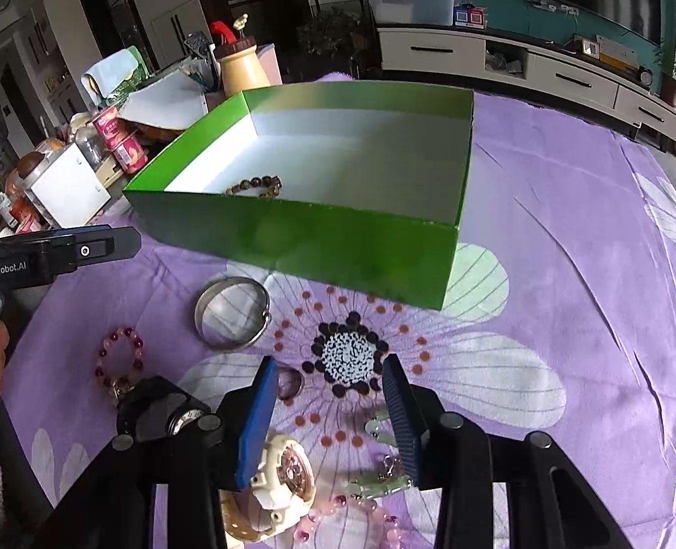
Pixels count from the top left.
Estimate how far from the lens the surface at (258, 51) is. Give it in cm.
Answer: 43.6 cm
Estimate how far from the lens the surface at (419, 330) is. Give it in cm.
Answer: 18.3 cm
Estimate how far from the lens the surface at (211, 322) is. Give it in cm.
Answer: 21.0 cm
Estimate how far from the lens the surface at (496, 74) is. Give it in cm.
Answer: 128.2 cm
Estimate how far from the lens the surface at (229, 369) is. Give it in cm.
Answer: 18.5 cm
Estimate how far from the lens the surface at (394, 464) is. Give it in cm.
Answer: 13.7 cm
